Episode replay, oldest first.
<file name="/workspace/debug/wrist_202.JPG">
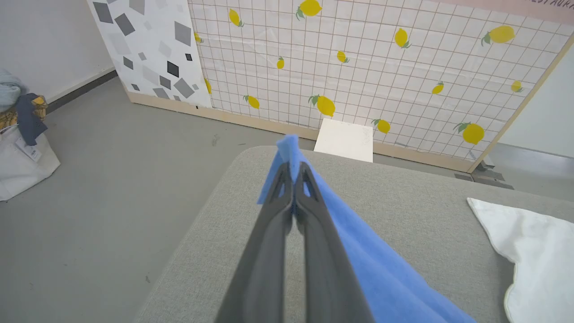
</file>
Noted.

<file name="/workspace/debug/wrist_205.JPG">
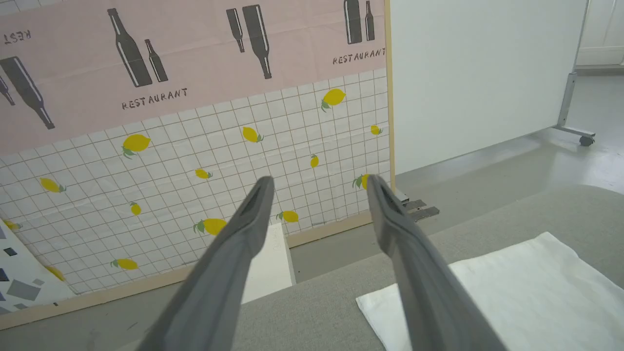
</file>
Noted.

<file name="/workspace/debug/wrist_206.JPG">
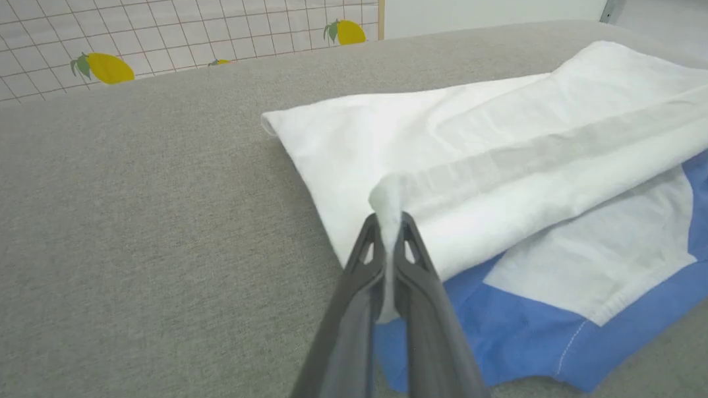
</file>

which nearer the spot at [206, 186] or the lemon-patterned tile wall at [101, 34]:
The spot at [206, 186]
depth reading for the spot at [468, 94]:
274mm
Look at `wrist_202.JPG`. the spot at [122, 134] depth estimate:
1135mm
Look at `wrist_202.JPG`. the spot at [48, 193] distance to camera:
863mm
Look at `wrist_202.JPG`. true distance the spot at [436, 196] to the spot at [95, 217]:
1077mm
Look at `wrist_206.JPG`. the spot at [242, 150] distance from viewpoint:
252mm
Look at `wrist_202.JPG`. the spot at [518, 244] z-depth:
341mm
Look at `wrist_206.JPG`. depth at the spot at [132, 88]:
347mm
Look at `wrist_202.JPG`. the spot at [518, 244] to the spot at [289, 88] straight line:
850mm
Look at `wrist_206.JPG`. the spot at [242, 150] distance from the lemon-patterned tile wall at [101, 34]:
784mm
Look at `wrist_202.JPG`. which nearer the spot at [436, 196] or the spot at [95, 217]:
The spot at [436, 196]
